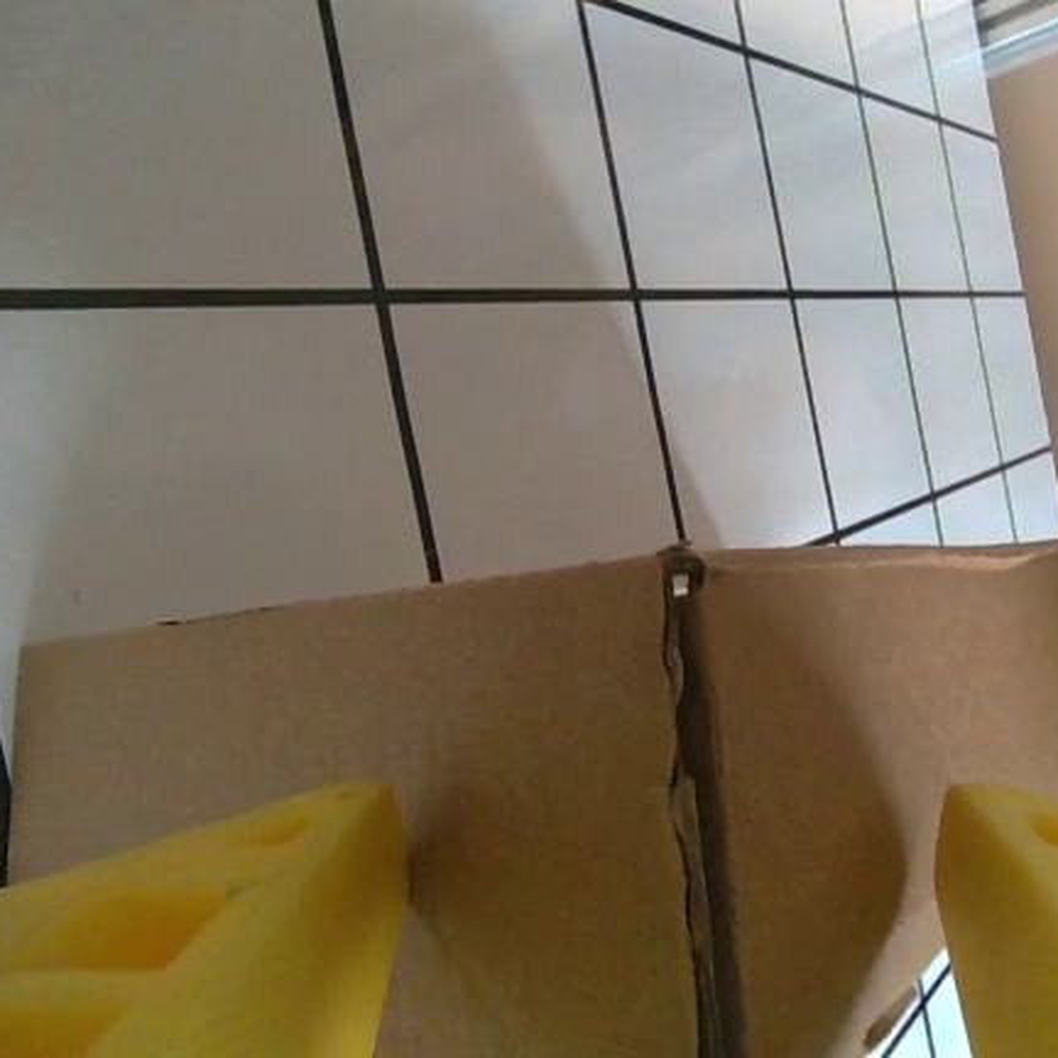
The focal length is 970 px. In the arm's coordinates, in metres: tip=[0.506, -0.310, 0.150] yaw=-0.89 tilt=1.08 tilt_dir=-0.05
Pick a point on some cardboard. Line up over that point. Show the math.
Cardboard: pixel (669, 765)
Spot straight below the gripper: (666, 828)
Error right in the image ≈ -0.019 m
Error up in the image ≈ 0.007 m
Image right, in the arm's axes = (cos(yaw), sin(yaw)) = (cos(-0.89), sin(-0.89)) = (0.629, -0.777)
Image up, in the arm's axes = (-sin(yaw), cos(yaw)) = (0.777, 0.629)
Move = error right * image right + error up * image up = -0.019 * (0.629, -0.777) + 0.007 * (0.777, 0.629) = (-0.007, 0.019) m
Target = tip + move = (0.506, -0.310) + (-0.007, 0.019) = (0.499, -0.291) m
Distance to move = sqrt((-0.007)^2 + 0.019^2) = 0.02025 m
Lined up before moving (within 0.02 m)? 0.02025 >= 0.02, so no
